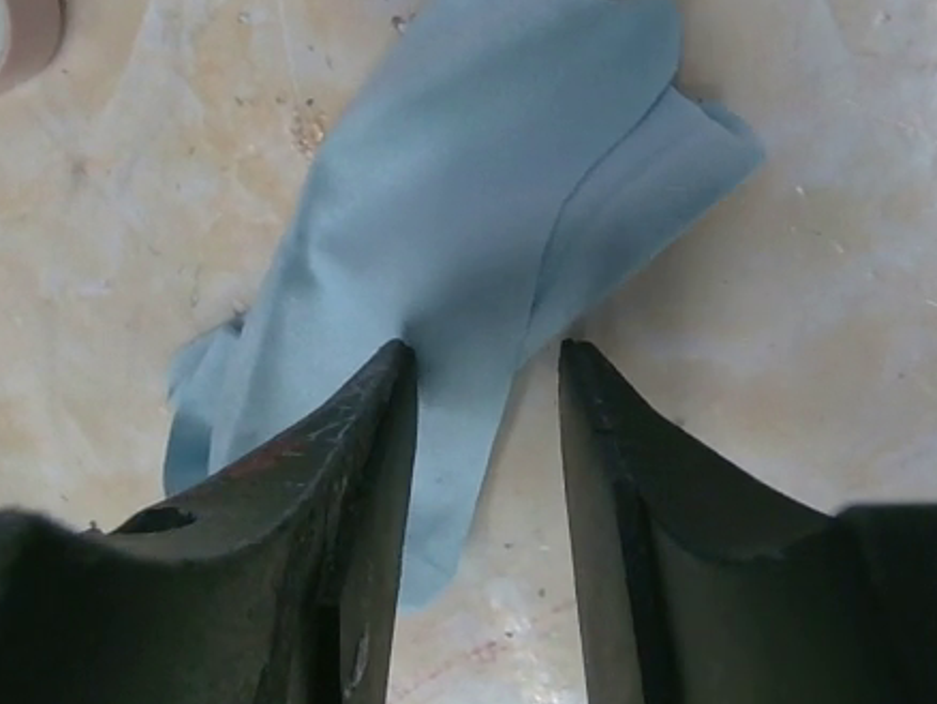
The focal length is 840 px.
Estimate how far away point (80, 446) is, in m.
0.190
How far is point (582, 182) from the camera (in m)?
0.132
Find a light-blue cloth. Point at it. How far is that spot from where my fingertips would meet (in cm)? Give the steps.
Where the fingertips would meet: at (492, 356), depth ≈ 14.9 cm
Light-blue cloth: at (520, 155), depth ≈ 13.5 cm
Ahead = object depth − fingertip depth = 13.5 − 14.9 = -1.4 cm
Right of the fingertips ≈ 0.5 cm
Down from the fingertips ≈ -3.4 cm
Distance = √(ahead² + right² + down²) = √((-1.4)² + 0.5² + (-3.4)²) = 3.7 cm
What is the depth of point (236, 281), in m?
0.164
